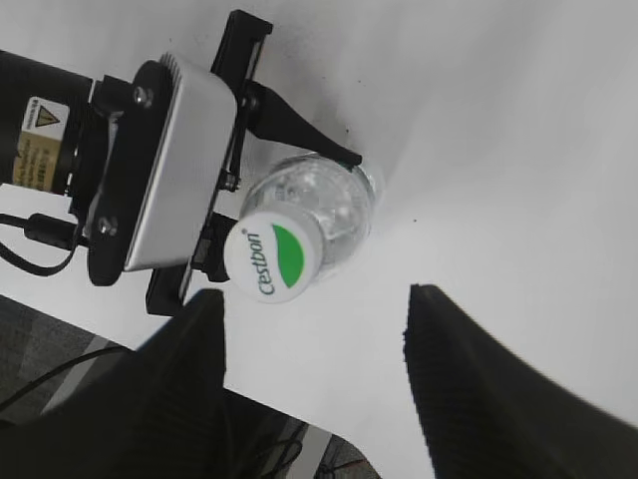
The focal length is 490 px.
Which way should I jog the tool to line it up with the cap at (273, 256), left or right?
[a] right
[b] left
[b] left
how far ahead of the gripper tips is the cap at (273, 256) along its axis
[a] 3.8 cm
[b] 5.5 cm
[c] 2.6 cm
[a] 3.8 cm
